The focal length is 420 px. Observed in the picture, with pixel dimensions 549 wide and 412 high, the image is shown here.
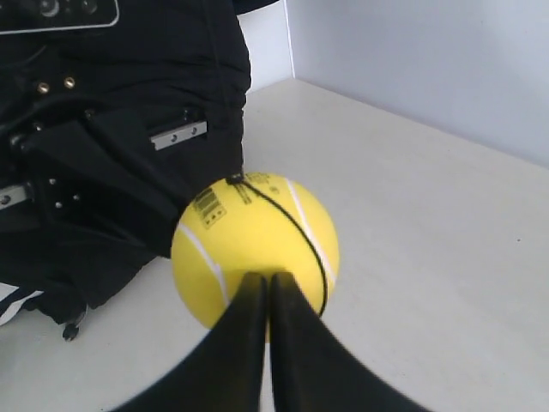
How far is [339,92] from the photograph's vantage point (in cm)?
95.1

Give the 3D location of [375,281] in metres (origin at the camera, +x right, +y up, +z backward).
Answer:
(0.105, -0.097, -0.438)

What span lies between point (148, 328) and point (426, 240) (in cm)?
31.5

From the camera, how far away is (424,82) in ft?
2.321

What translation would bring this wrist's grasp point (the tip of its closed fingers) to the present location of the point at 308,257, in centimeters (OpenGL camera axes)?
(1.1, 1.2, 0.0)

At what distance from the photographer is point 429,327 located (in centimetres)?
38.0

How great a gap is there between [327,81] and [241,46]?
0.402 metres

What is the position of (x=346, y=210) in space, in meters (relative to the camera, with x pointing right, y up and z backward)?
(0.096, -0.029, -0.556)

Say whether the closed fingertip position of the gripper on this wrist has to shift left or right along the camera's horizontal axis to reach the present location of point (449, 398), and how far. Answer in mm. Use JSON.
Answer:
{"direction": "right", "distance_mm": 134}

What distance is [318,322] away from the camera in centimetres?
8.8

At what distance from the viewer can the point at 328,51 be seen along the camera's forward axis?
0.931 m

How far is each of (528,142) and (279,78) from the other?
663mm

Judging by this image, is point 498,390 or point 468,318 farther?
point 468,318

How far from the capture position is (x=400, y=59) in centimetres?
74.1

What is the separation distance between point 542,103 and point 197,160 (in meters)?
0.442

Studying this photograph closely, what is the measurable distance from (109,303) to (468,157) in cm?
51.7

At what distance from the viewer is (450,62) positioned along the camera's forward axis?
0.646 meters

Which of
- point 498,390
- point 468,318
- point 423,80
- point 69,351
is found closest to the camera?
point 498,390

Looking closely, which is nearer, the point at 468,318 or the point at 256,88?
the point at 468,318

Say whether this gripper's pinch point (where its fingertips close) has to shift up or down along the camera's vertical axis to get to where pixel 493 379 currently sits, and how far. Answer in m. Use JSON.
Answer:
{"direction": "down", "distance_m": 0.115}

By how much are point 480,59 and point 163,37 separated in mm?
430

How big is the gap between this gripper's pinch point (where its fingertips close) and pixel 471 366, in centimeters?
29.4

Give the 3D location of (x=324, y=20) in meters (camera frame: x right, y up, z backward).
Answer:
(0.110, 0.359, -0.907)

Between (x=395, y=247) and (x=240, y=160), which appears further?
(x=240, y=160)

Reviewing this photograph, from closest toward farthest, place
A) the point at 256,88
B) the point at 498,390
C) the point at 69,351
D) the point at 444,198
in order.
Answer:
the point at 498,390 < the point at 69,351 < the point at 444,198 < the point at 256,88

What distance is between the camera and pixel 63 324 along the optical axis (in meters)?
0.466

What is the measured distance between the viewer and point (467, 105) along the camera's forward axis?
0.644 metres
